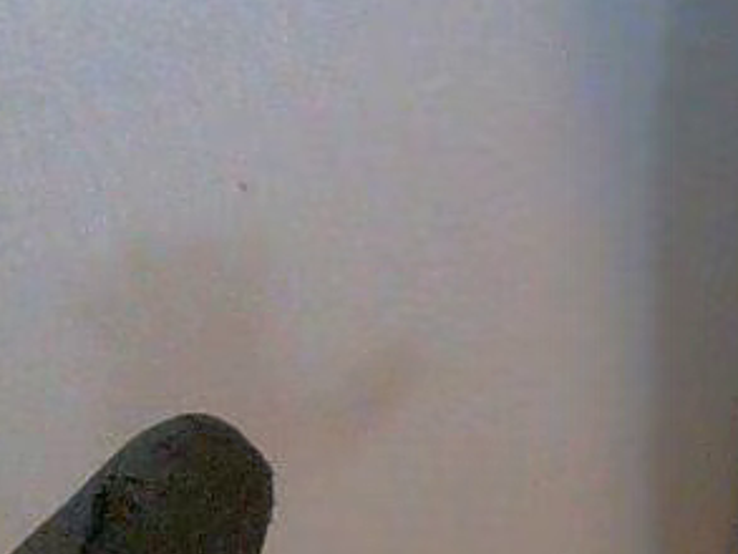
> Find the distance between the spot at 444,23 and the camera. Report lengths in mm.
Roughly 357 mm
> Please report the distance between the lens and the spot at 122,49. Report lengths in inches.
Roughly 13.5 in
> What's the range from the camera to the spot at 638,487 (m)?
Roughly 0.537 m
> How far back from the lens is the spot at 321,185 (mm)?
Roughly 387 mm
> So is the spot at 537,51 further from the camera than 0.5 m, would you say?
No
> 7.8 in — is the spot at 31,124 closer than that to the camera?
No
